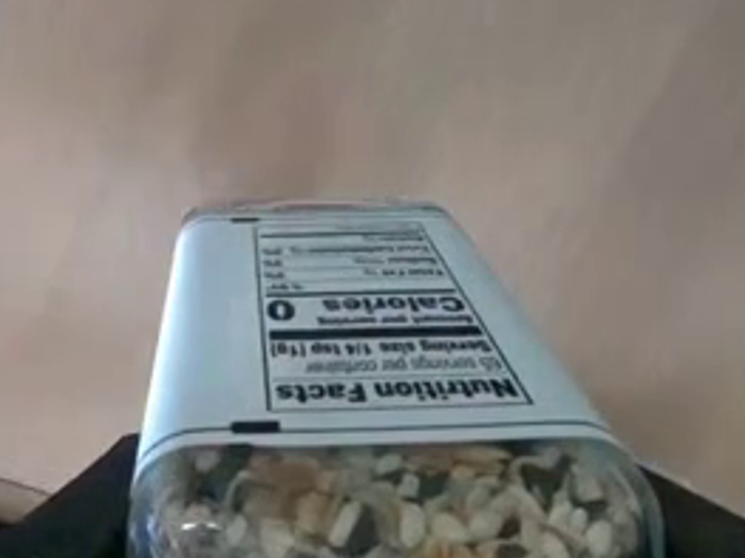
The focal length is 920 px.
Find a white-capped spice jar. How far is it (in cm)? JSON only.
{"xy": [380, 454], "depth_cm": 7.3}
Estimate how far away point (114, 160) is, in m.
0.184
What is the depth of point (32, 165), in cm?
18.5
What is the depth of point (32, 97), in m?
0.179
